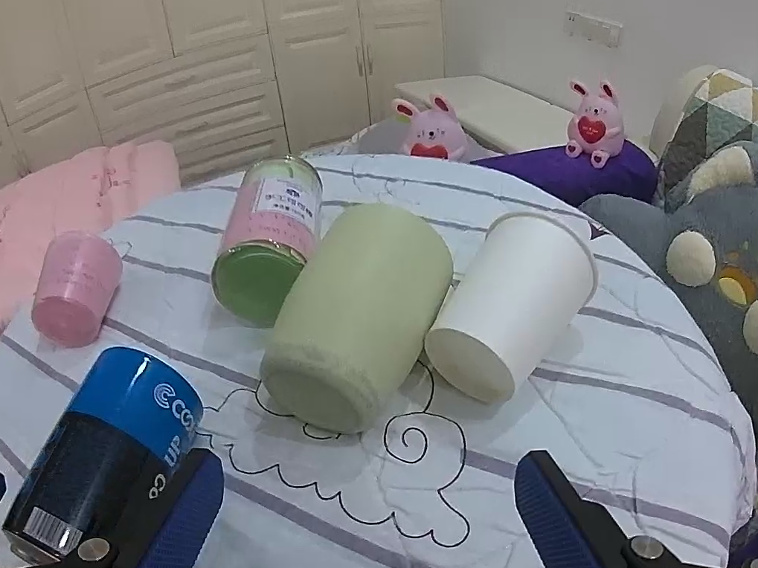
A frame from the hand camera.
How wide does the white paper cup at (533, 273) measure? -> 57 mm
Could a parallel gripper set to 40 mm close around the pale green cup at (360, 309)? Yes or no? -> no
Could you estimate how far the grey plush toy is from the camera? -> 510 mm
